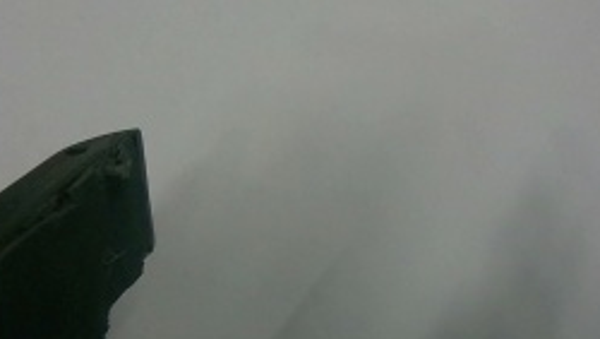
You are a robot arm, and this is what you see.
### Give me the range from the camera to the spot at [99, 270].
8.2 centimeters

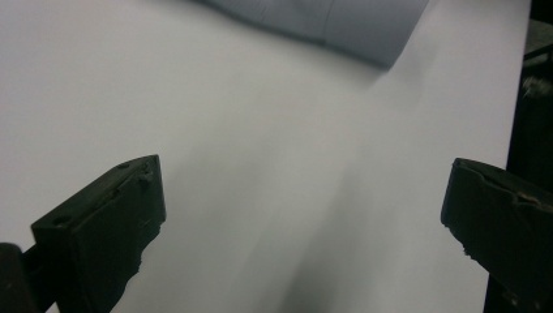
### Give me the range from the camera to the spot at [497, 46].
23.2 centimeters

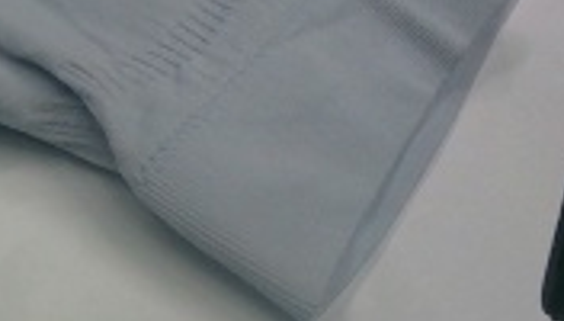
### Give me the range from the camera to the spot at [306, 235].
19.2 centimeters

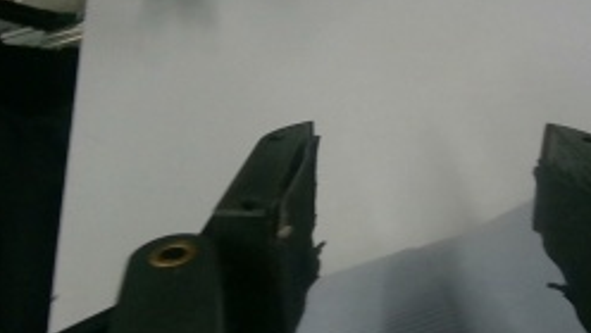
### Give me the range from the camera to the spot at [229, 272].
8.0 centimeters

